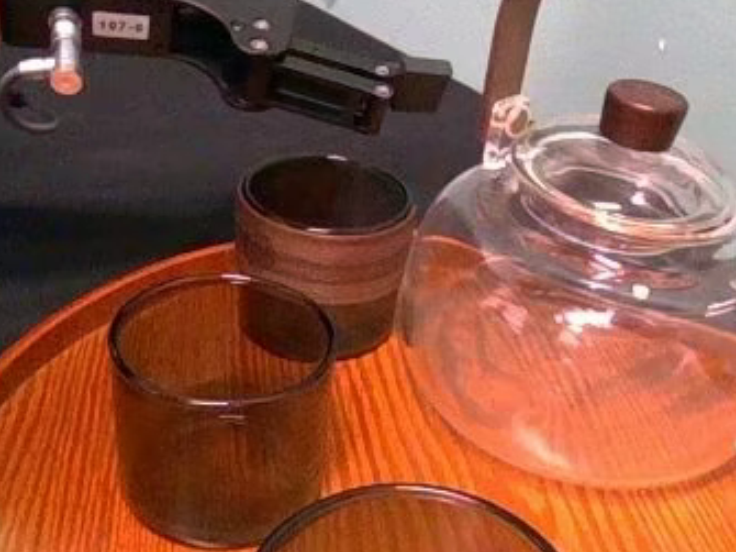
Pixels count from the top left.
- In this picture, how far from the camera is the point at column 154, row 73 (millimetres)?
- approx. 617mm
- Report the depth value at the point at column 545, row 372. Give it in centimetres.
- approx. 27.5cm
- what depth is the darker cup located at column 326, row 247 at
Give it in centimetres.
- approx. 31.1cm
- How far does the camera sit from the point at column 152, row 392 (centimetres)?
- approx. 22.8cm
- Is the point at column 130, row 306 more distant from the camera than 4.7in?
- yes
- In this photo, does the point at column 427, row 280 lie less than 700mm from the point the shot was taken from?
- yes
